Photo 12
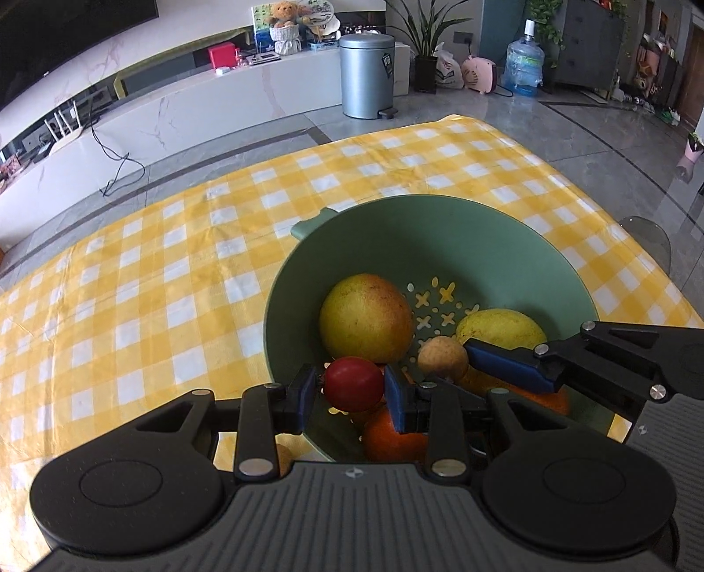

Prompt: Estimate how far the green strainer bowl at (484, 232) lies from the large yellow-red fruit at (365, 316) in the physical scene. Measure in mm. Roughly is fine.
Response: 113

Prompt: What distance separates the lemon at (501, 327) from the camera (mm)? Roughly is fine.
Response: 184

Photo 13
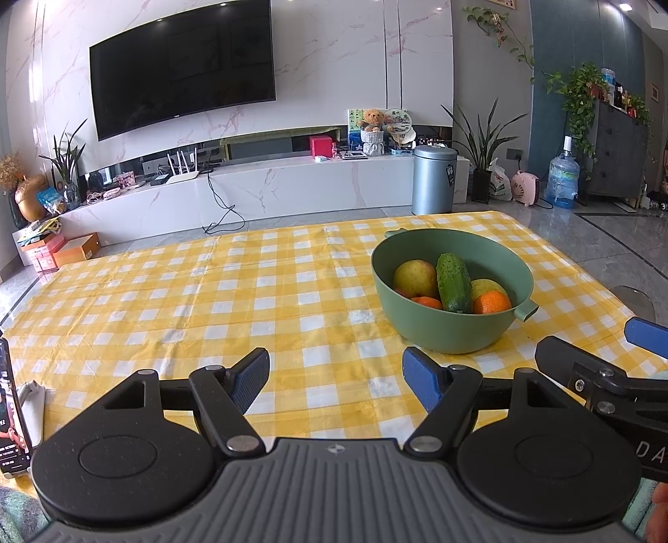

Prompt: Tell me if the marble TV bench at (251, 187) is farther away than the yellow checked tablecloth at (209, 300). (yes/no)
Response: Yes

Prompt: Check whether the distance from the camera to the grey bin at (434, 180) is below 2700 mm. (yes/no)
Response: Yes

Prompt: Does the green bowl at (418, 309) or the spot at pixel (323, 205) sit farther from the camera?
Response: spot at pixel (323, 205)

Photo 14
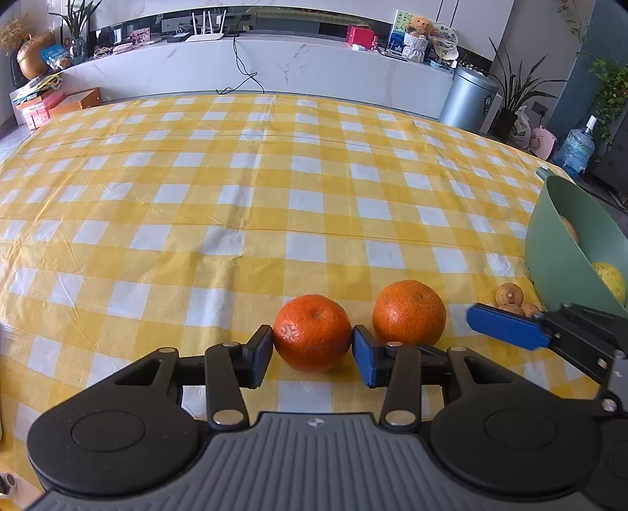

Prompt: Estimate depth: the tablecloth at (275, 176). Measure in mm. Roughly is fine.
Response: 273

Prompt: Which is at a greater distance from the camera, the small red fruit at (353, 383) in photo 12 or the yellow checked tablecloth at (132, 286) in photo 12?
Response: yellow checked tablecloth

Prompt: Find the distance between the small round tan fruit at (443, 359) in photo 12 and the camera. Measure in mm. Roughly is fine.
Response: 161

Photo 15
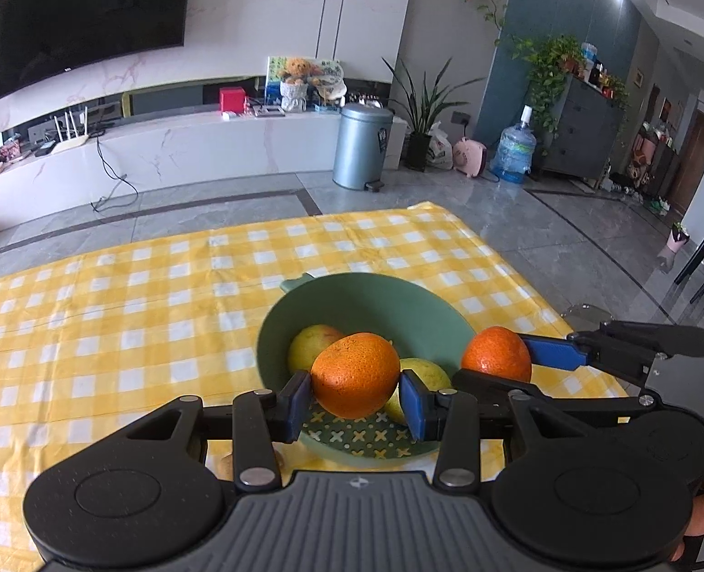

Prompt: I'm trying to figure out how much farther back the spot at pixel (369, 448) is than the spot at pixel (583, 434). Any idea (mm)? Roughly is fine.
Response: 219

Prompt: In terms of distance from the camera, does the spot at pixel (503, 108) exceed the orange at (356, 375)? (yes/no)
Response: Yes

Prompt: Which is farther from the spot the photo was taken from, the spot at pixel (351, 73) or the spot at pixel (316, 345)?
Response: spot at pixel (351, 73)

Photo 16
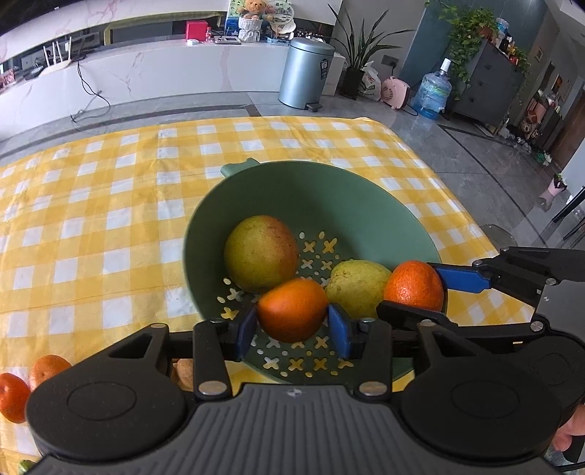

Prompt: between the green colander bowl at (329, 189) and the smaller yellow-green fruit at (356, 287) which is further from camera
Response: green colander bowl

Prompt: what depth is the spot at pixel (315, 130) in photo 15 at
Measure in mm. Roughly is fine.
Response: 1594

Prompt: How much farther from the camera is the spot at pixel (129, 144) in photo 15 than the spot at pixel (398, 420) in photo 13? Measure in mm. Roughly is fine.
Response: 963

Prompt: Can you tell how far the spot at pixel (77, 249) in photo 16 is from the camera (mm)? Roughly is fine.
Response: 221

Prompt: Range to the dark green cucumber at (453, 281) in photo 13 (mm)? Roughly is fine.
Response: 309

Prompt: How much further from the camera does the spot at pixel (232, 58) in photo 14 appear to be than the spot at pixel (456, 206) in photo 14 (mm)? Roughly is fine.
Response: 931

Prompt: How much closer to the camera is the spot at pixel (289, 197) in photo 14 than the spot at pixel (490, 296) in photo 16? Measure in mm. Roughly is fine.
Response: 44

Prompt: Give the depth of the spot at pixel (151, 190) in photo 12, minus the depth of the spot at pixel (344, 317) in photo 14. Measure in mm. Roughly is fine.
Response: 984

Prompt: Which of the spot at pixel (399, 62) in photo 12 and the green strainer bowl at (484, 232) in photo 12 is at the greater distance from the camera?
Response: spot at pixel (399, 62) in photo 12

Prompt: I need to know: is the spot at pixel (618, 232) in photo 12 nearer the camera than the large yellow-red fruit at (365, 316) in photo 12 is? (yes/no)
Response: No

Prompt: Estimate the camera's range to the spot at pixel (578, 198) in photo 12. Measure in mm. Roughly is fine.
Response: 358

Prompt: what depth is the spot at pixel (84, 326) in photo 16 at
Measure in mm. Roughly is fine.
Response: 180

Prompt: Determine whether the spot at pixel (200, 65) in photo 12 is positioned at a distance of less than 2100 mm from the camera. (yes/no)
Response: Yes

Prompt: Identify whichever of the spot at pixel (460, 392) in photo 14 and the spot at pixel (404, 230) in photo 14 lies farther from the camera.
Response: spot at pixel (404, 230) in photo 14

